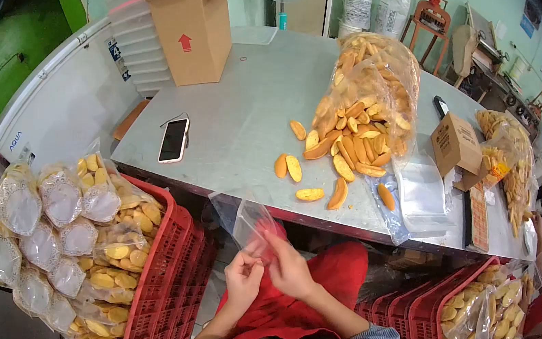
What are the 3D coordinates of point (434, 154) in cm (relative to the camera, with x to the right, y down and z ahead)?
(62.5, -7.2, 62.3)

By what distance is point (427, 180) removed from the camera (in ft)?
1.73

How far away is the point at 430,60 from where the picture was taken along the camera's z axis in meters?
2.15

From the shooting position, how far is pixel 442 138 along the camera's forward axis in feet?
1.87

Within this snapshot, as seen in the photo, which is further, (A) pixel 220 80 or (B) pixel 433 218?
(A) pixel 220 80

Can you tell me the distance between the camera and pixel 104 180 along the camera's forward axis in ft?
1.27

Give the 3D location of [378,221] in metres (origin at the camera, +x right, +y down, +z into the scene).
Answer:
(0.283, 0.132, 0.486)

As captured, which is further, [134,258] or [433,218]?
[433,218]

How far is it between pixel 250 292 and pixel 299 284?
84mm

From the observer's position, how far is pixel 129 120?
92.9cm

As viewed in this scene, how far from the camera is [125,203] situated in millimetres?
417

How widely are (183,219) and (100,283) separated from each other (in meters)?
0.34

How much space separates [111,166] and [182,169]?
0.24 metres

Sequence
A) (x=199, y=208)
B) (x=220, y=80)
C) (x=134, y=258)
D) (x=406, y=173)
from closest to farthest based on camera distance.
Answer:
(x=134, y=258) → (x=406, y=173) → (x=220, y=80) → (x=199, y=208)

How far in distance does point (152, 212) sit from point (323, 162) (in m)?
0.48

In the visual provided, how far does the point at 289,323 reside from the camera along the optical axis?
388 millimetres

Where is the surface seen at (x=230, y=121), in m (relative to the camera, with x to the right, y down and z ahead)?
(-0.134, -0.160, 0.677)

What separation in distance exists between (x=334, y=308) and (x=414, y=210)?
14.86 inches

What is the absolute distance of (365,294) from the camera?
818mm

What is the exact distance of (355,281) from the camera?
1.626 ft

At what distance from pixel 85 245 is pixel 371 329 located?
0.66 metres

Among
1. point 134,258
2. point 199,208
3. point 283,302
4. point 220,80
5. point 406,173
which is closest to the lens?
point 134,258

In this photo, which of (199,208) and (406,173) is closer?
(406,173)
